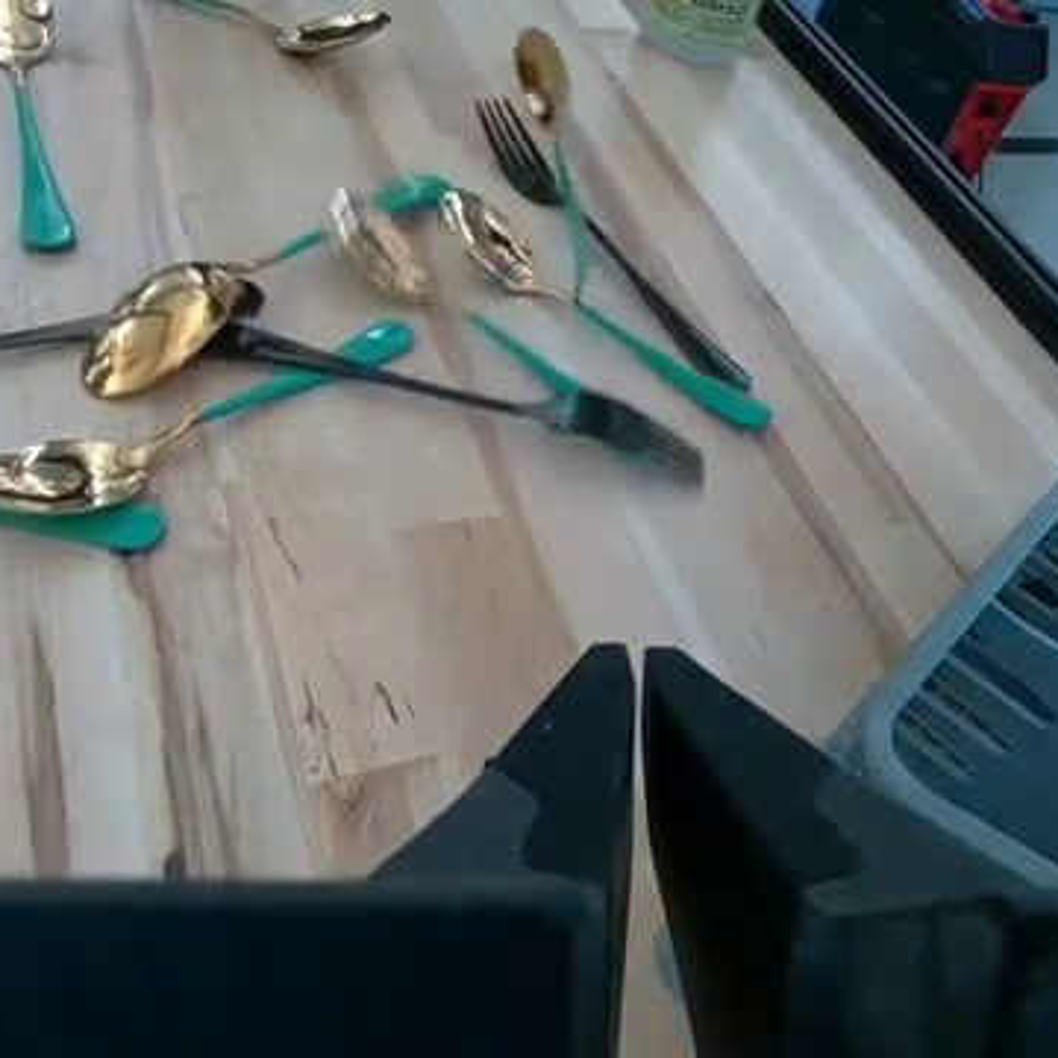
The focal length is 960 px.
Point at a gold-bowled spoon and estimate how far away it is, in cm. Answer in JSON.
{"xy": [480, 224], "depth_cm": 44.1}
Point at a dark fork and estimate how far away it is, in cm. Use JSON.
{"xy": [512, 145], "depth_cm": 49.5}
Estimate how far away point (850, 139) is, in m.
0.591
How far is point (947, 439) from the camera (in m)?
0.432
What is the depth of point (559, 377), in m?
0.393
